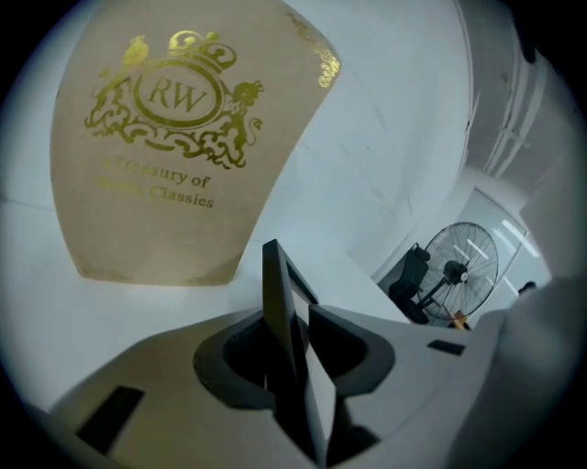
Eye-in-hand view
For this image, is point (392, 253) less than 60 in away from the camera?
yes
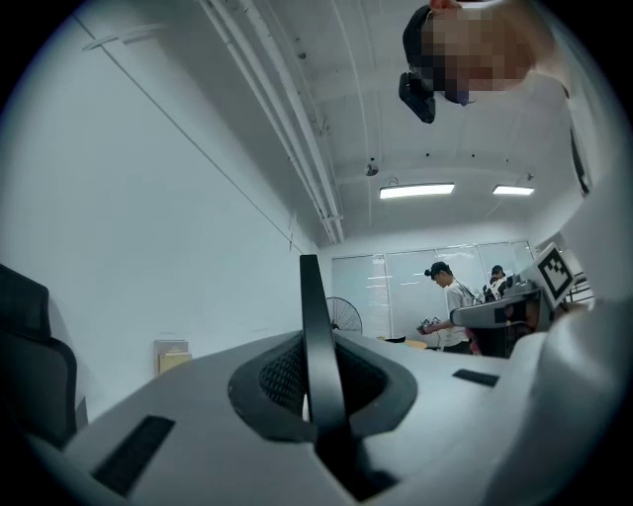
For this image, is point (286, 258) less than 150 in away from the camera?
yes
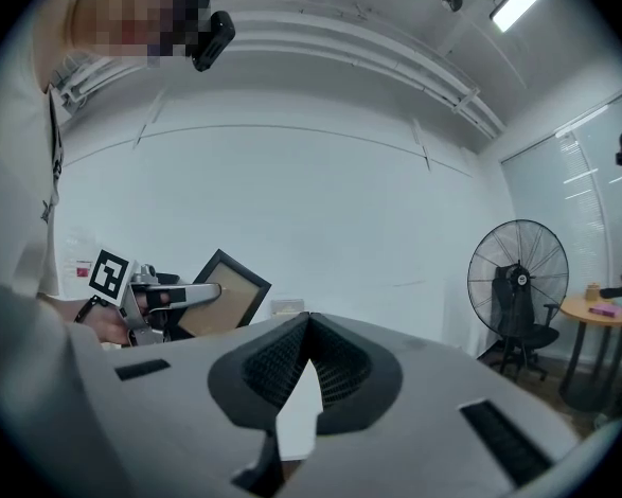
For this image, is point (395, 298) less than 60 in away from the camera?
yes
